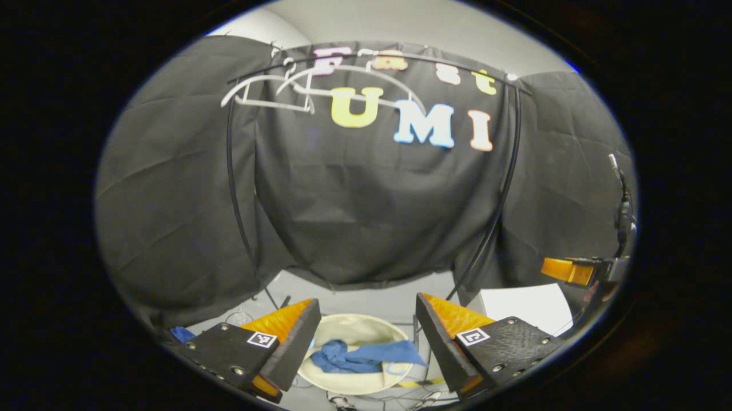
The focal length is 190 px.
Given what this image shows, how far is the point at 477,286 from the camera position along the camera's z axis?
109.2 centimetres

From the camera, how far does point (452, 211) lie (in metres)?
1.115

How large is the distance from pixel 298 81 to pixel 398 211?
3.971 feet

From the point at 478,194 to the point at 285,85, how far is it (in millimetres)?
1576

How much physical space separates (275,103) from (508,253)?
1937mm

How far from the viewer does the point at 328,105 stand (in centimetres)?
94.1

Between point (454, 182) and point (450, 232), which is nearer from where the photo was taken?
point (454, 182)

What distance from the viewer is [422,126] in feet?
3.134

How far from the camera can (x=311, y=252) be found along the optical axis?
4.209 feet

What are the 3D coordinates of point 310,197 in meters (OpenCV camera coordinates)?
(-0.350, -0.070, 1.122)

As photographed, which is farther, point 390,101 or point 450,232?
point 450,232

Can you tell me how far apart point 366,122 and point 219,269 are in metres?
1.451

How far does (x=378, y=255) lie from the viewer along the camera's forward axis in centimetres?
123.0

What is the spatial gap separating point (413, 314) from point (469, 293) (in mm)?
511

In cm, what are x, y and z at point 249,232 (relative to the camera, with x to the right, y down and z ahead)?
(-80.2, 19.4, 107.5)

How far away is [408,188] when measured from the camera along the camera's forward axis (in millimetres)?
1055

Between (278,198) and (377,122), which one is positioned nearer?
(377,122)

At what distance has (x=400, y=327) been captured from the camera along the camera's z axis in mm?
859

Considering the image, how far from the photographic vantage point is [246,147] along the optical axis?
3.081 ft

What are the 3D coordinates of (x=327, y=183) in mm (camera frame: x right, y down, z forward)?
(-231, -166, 1089)

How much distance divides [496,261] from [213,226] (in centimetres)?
190.4
